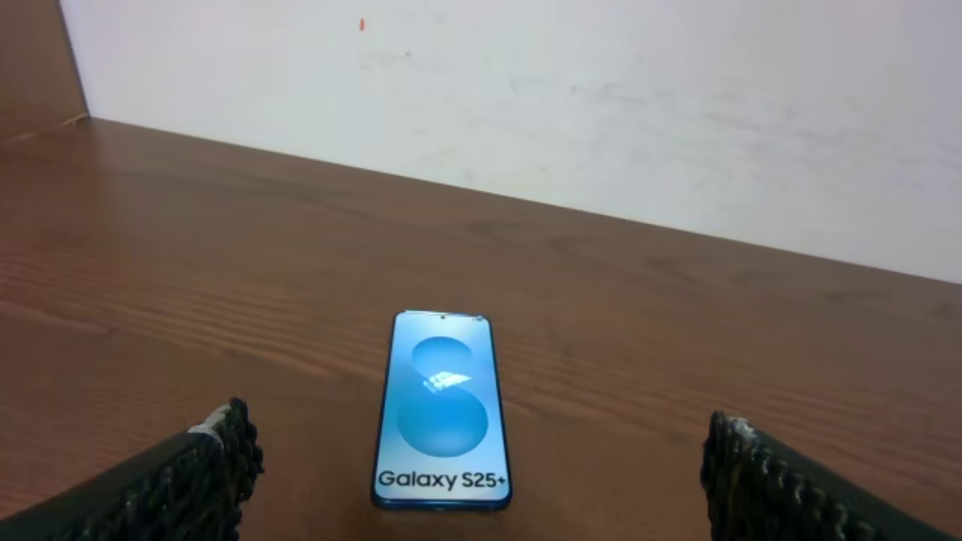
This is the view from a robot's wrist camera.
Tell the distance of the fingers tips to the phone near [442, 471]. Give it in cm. 18.8
